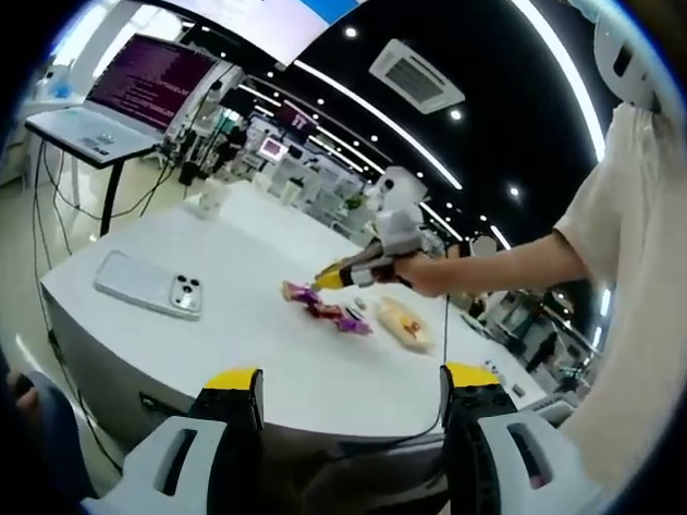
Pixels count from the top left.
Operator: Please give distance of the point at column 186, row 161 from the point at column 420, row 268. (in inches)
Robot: 142.0 inches
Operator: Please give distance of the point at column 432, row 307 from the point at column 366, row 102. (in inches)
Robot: 146.9 inches
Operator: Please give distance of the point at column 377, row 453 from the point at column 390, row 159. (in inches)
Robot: 226.4 inches
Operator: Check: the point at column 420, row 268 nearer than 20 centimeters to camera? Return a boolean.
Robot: false
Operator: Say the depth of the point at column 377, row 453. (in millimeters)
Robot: 200 millimeters
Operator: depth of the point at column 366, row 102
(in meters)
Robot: 3.391 meters
